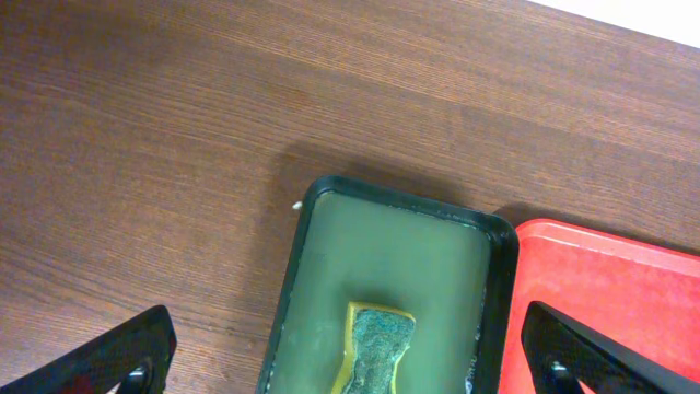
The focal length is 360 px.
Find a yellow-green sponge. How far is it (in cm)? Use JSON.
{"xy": [380, 326], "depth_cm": 29.4}
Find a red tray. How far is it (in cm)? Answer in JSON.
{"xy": [618, 282], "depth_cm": 34.9}
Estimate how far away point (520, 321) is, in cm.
33.1
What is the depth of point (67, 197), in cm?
31.2
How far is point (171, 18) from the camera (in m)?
0.357
